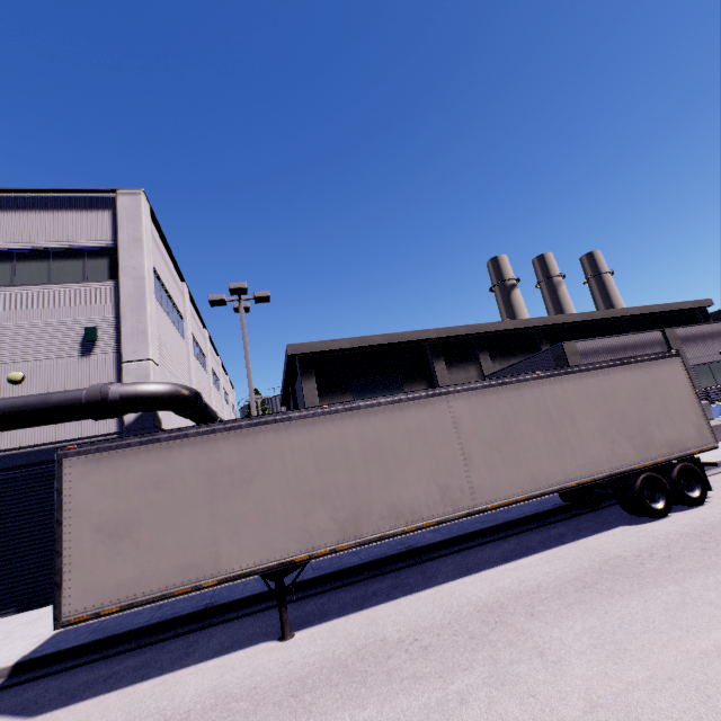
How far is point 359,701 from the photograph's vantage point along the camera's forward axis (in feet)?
14.8

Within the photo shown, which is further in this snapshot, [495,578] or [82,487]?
[495,578]

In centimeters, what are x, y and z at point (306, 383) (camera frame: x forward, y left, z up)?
(2466, 366, -158)

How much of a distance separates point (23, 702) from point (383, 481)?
7.17 meters

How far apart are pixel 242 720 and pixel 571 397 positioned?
356 inches

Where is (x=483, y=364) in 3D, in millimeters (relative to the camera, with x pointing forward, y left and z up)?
(28344, -9699, -310)

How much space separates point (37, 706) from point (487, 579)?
8078 mm

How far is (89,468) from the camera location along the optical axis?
638 cm

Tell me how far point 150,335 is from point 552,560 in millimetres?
14406

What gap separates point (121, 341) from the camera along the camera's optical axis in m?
13.3

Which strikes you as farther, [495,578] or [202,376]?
[202,376]

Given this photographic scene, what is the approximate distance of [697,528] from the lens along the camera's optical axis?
306 inches

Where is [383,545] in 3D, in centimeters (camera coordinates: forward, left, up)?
(1038, -67, -534)

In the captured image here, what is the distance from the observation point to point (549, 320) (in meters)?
30.5

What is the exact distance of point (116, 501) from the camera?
20.8 ft

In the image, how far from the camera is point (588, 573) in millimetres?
6695

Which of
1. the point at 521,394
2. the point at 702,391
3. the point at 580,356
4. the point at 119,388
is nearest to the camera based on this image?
the point at 521,394

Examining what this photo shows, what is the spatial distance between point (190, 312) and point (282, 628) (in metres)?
22.4

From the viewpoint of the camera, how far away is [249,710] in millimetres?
4750

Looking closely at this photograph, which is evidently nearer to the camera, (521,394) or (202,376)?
(521,394)

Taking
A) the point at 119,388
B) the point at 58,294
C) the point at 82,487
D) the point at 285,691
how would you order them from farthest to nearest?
the point at 58,294 → the point at 119,388 → the point at 82,487 → the point at 285,691

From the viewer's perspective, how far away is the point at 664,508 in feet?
29.1

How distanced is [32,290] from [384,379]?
19.7 metres
